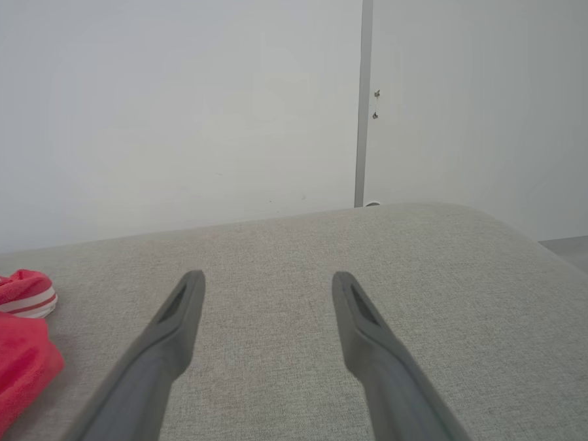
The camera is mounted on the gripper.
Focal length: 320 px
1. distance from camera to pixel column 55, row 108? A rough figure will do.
47 cm
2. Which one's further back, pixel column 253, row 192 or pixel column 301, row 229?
Pixel column 253, row 192
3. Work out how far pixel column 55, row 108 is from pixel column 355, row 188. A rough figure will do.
52 cm
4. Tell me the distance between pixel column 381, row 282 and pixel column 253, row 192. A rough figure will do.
35 cm
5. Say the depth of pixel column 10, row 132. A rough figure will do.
47 cm
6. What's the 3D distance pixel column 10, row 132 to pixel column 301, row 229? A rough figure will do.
49 cm
